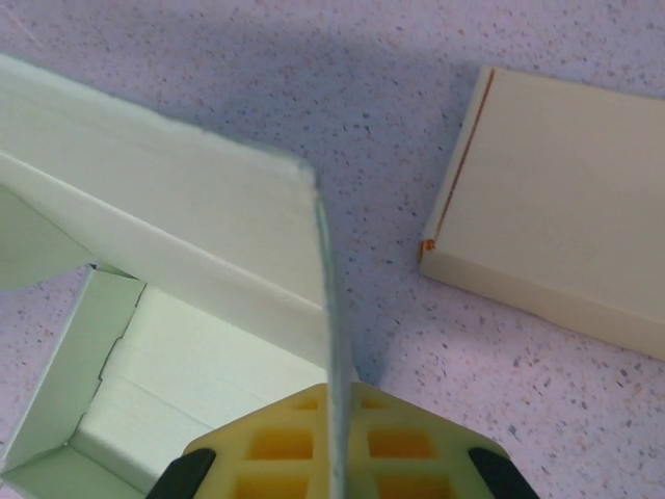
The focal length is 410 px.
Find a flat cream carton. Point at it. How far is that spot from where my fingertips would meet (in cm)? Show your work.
Where the fingertips would meet: at (340, 404), depth ≈ 9.3 cm
Flat cream carton: at (561, 207), depth ≈ 17.5 cm
Forward = object depth - fingertip depth = 17.5 - 9.3 = 8.2 cm
Right of the fingertips ≈ 9.7 cm
Down from the fingertips ≈ -5.5 cm
Total distance = √(forward² + right² + down²) = √(8.2² + 9.7² + (-5.5)²) = 13.8 cm
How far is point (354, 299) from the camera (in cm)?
22.2
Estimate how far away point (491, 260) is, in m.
0.17
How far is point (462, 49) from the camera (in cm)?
25.7
